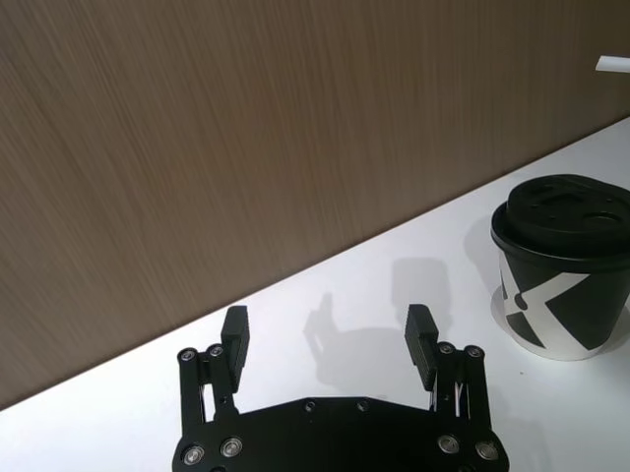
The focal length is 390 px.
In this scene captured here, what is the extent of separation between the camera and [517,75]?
1.555 feet

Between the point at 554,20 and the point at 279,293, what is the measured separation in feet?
1.526

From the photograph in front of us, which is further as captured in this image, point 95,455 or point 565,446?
point 95,455

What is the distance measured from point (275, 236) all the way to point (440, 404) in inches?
11.70

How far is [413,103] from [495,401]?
306 millimetres

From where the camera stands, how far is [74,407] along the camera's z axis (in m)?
0.326

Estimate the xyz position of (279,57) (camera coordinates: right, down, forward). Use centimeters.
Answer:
(-3.1, -16.0, 34.1)

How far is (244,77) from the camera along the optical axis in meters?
0.335

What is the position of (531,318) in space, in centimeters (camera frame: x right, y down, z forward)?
(14.6, 5.4, 25.9)

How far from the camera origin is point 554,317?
0.803ft

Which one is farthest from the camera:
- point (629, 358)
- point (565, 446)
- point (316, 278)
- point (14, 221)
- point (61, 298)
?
point (316, 278)

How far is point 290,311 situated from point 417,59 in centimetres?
29.1

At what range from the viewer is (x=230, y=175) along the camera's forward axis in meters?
0.363

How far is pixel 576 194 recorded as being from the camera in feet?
0.802

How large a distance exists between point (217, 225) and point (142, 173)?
0.272ft

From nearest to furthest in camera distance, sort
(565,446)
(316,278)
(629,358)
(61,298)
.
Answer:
(565,446), (629,358), (61,298), (316,278)

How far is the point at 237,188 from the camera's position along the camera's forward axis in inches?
14.61

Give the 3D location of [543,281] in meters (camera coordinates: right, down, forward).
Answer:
(0.139, 0.026, 0.232)

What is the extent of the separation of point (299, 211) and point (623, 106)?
56.3 cm

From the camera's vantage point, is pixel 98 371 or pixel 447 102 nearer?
pixel 98 371

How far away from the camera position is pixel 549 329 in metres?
0.254

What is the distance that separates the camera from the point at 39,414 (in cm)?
32.7

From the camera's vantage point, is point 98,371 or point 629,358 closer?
point 629,358
